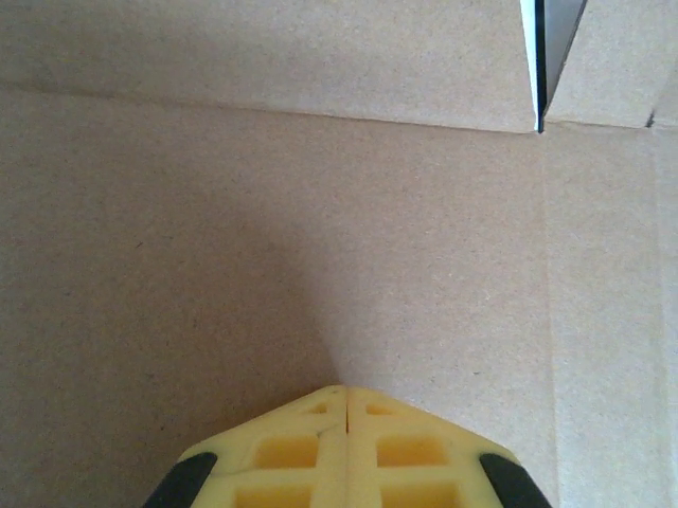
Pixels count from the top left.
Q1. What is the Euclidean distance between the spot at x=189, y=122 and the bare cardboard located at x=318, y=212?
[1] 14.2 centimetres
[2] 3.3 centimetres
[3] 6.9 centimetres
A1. [2]

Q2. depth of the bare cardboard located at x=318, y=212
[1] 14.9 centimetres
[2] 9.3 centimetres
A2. [2]

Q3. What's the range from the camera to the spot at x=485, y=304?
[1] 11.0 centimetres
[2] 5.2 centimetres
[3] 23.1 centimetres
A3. [1]

